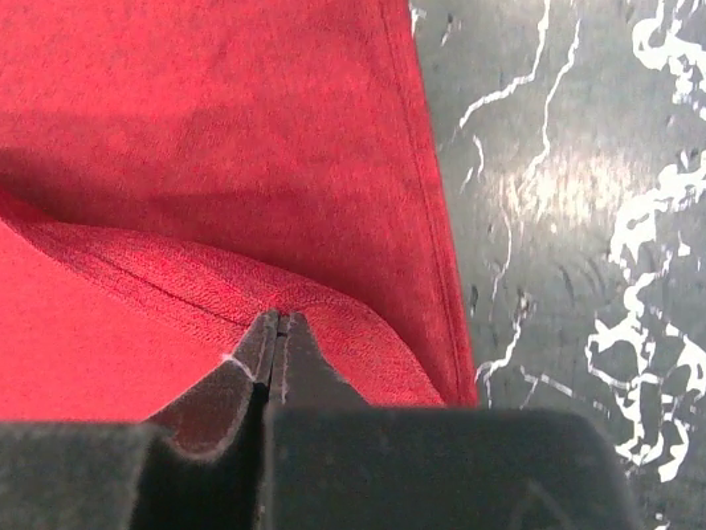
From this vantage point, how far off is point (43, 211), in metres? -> 0.271 m or so.
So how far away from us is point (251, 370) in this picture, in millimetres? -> The depth is 101 mm.
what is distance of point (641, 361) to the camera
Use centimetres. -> About 27.1 cm.
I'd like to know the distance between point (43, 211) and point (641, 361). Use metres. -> About 0.292 m, straight-line.
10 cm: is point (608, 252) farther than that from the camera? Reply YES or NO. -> YES
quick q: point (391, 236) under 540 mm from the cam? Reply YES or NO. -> YES
